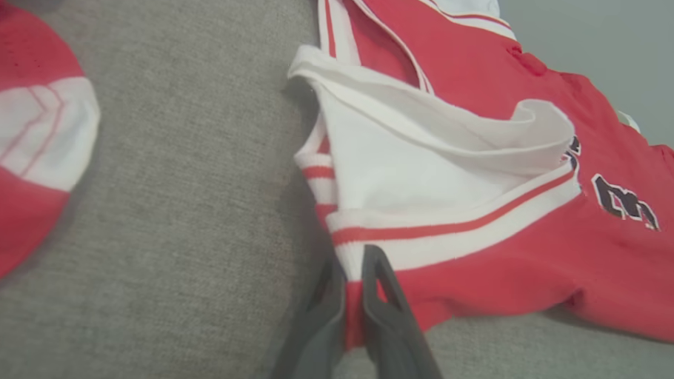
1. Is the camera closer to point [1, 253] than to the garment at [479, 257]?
yes
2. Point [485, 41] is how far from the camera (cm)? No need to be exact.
28 cm
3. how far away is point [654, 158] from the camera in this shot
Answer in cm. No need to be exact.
33 cm
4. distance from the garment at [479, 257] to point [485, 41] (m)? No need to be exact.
0.20 m
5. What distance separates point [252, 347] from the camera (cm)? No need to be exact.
10 cm
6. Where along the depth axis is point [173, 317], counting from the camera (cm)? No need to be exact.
10 cm
